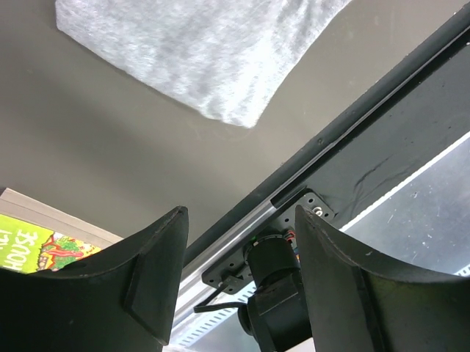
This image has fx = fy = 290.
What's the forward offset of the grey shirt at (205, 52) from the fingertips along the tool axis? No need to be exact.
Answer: 6 inches
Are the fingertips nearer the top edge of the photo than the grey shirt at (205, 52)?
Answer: no
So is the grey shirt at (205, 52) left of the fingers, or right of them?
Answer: left
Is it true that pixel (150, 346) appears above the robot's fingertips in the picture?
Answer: no
